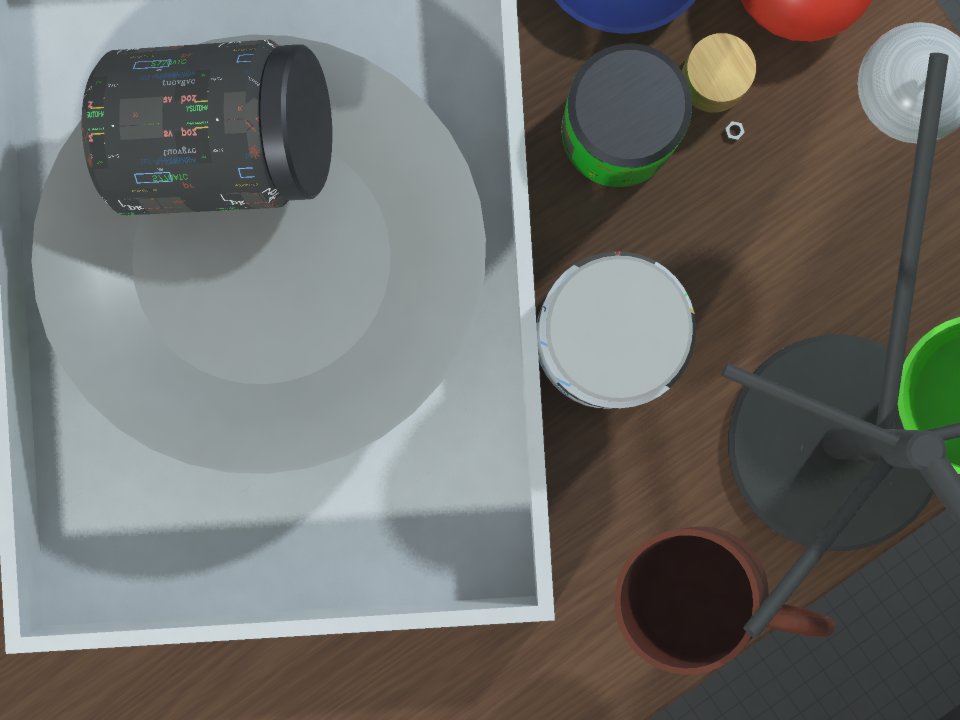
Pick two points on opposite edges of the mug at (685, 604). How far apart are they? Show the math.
True size ≈ 7.3 cm
Endpoints: (661, 669), (715, 528)
Size in pixels = √((715 - 661)² + (669 - 528)²) = 151 px
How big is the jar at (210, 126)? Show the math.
True size ≈ 13.5 cm
Endpoints: (82, 133), (331, 120)
Size in pixels = √((331 - 82)² + (133 - 120)²) = 249 px
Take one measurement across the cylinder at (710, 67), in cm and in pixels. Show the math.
True size ≈ 3.7 cm
Endpoints: (690, 54), (746, 91)
Size in pixels = √((746 - 690)² + (91 - 54)²) = 67 px
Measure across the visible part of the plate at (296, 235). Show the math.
True size ≈ 24.7 cm
Endpoints: (72, 380), (451, 136)
Size in pixels = √((451 - 72)² + (380 - 136)²) = 451 px
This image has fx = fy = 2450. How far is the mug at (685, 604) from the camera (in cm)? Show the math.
Depth = focal length × true size / size in pixels = 2450 × 7.3 / 151 = 118.4 cm
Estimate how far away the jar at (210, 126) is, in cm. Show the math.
Depth = focal length × true size / size in pixels = 2450 × 13.5 / 249 = 132.8 cm
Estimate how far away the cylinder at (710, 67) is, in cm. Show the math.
Depth = focal length × true size / size in pixels = 2450 × 3.7 / 67 = 135.3 cm
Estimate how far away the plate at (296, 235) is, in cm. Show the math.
Depth = focal length × true size / size in pixels = 2450 × 24.7 / 451 = 134.2 cm
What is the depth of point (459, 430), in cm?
141.2
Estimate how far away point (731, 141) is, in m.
1.417
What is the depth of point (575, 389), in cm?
128.3
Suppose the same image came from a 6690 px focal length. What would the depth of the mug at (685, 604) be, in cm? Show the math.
Depth = focal length × true size / size in pixels = 6690 × 7.3 / 151 = 323.4 cm
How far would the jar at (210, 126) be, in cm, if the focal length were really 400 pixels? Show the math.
Depth = focal length × true size / size in pixels = 400 × 13.5 / 249 = 21.7 cm
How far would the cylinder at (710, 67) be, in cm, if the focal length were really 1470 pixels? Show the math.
Depth = focal length × true size / size in pixels = 1470 × 3.7 / 67 = 81.2 cm
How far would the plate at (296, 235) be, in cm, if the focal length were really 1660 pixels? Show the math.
Depth = focal length × true size / size in pixels = 1660 × 24.7 / 451 = 90.9 cm
